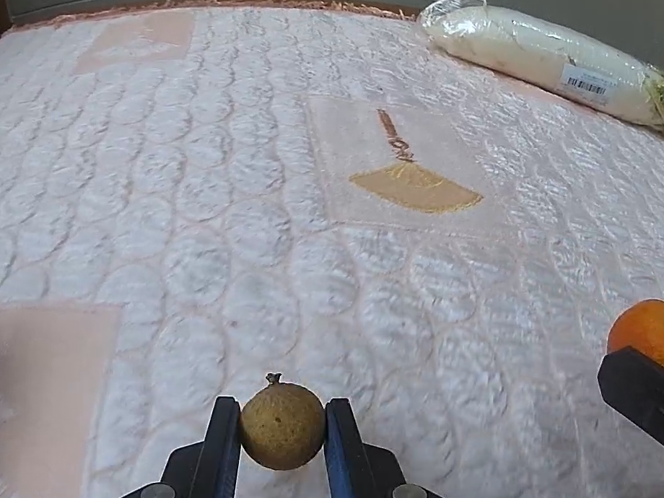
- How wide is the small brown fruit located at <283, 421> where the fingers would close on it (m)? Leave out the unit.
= 0.022
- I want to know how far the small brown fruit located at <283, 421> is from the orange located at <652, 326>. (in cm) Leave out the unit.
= 11.3
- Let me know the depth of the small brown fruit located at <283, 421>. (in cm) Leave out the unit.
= 10.8
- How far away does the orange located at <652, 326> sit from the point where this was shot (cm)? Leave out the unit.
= 9.8
